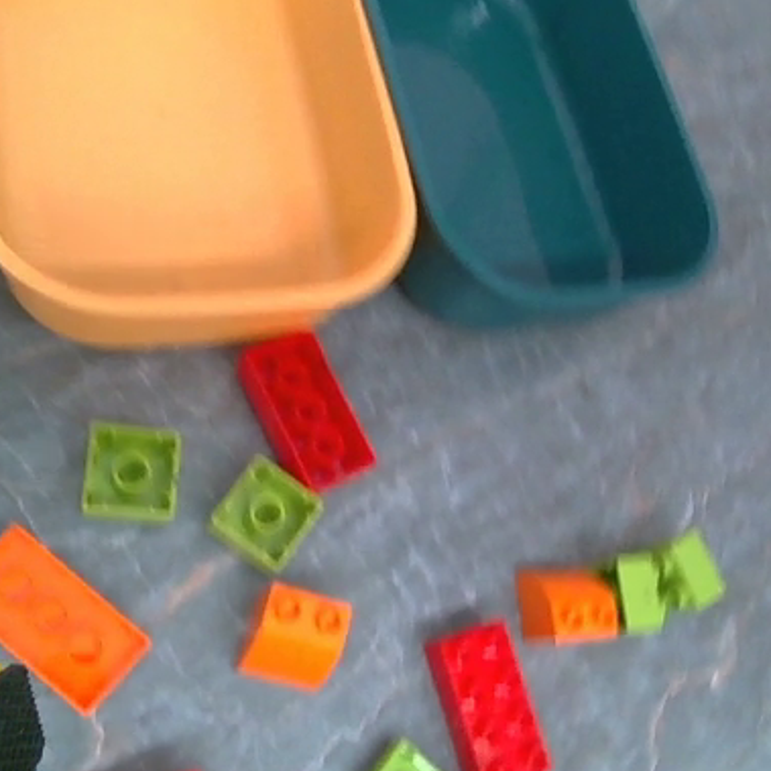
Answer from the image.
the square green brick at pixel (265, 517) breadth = 0.033 metres
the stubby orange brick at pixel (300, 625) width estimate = 0.034 metres
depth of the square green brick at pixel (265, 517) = 0.310 metres
